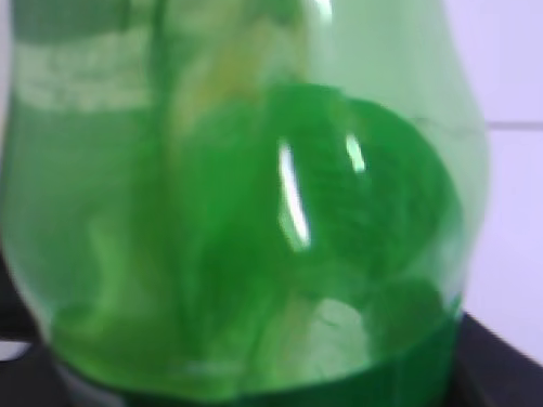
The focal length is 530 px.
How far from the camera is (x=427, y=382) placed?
0.085 meters

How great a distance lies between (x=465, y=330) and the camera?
8.7 centimetres

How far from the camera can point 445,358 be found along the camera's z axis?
79 mm

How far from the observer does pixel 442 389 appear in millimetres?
78

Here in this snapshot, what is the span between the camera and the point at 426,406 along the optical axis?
86mm
